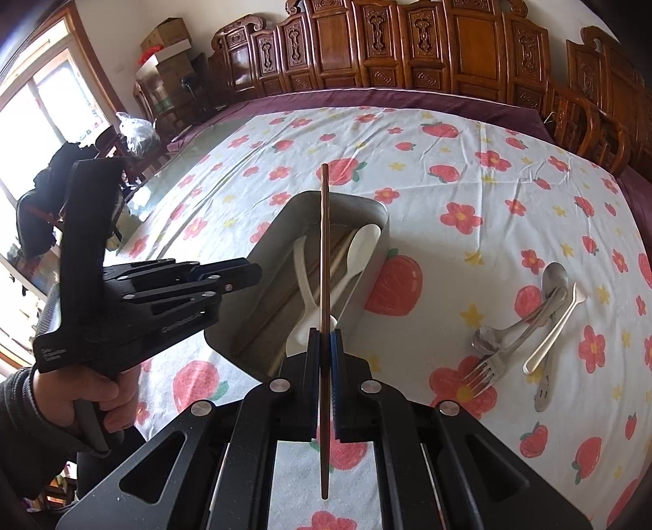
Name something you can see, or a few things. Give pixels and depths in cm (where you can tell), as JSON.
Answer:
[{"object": "fork", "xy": [484, 367], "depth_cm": 18.6}, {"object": "white spoon", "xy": [558, 326]}, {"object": "brown chopstick", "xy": [324, 244]}, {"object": "grey metal tray", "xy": [366, 285]}]

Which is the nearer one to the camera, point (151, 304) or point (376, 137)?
point (151, 304)

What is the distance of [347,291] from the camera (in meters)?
0.263

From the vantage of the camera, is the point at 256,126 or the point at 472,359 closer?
the point at 472,359

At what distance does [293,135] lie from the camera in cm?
51.6

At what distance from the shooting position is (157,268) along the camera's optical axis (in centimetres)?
16.7

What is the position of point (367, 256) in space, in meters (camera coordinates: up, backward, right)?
(0.020, -0.267, 0.046)

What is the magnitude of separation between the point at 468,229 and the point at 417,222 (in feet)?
0.216

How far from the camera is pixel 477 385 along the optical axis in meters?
0.180

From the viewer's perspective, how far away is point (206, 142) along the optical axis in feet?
2.272

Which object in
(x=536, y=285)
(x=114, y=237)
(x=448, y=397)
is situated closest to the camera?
(x=448, y=397)

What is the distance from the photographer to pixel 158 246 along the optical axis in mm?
410

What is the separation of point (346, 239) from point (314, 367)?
0.226 m

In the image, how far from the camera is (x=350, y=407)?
7.2 centimetres

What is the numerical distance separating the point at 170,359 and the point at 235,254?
6.80 inches

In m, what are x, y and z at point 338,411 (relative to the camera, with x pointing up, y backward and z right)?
(-0.043, -0.071, 0.004)

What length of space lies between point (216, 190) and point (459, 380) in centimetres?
51.4

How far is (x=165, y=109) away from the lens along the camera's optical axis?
4.123 ft
